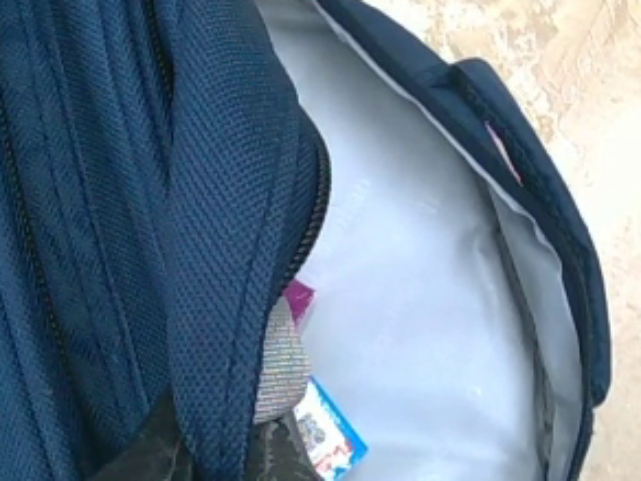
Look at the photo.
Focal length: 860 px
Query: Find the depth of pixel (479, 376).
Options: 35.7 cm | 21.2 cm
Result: 35.7 cm
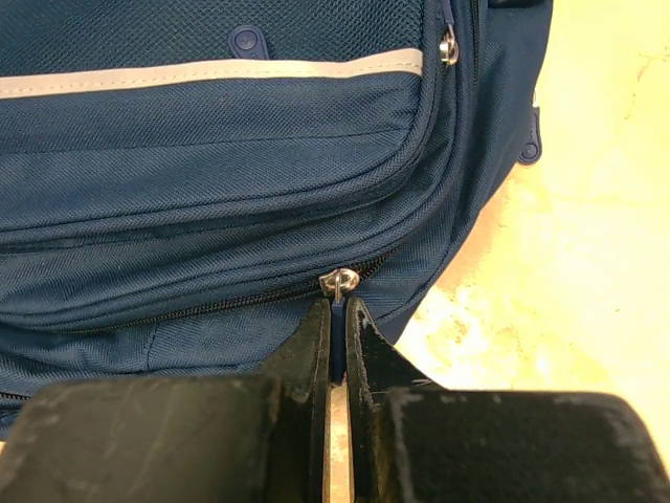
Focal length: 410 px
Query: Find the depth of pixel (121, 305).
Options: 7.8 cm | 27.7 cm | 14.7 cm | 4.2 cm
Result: 14.7 cm
